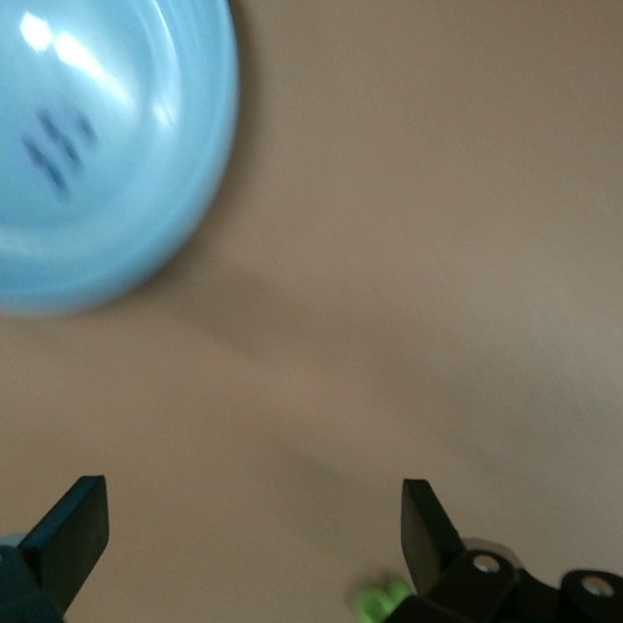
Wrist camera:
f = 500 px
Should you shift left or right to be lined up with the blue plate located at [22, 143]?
Left.
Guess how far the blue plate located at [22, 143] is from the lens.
22.9 cm.
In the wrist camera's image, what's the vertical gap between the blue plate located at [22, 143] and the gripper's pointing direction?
13.6 cm up.
